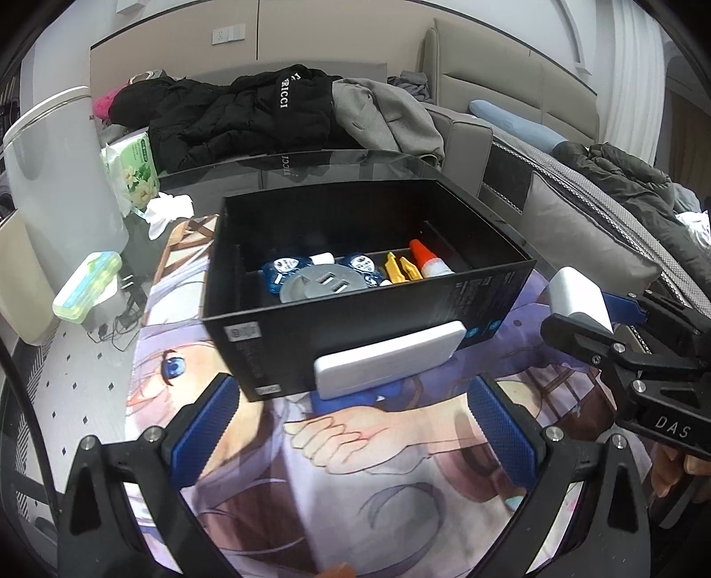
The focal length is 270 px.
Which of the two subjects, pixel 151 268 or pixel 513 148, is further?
pixel 513 148

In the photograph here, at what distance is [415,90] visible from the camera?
3.275 ft

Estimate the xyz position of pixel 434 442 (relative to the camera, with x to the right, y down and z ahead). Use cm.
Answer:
(4.5, 8.1, 13.2)

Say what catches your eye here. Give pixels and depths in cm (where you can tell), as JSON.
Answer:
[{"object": "crumpled tissue", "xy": [168, 213], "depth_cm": 28.3}, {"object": "white power bank", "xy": [386, 357], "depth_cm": 13.2}, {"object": "green case", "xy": [86, 284]}, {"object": "green tissue pack", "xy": [133, 164]}, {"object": "white plug charger", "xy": [575, 296], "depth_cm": 11.7}, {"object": "orange-capped bottle", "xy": [424, 259], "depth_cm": 21.9}]

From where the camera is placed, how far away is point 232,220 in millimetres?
176

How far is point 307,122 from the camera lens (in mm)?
654

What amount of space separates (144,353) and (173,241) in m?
0.153

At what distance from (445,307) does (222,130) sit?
0.834 metres

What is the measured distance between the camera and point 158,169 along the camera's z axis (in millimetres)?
649

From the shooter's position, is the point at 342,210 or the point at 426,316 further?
the point at 342,210

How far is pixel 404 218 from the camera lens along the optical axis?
22.9 centimetres

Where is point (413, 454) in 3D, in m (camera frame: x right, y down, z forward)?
(0.032, 0.085, 0.127)

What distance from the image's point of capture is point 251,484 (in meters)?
0.108

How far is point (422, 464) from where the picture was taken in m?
0.122

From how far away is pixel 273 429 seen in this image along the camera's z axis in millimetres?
132

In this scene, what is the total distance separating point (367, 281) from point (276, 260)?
78mm

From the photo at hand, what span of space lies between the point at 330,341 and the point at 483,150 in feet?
3.166

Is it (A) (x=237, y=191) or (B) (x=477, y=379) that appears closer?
(B) (x=477, y=379)
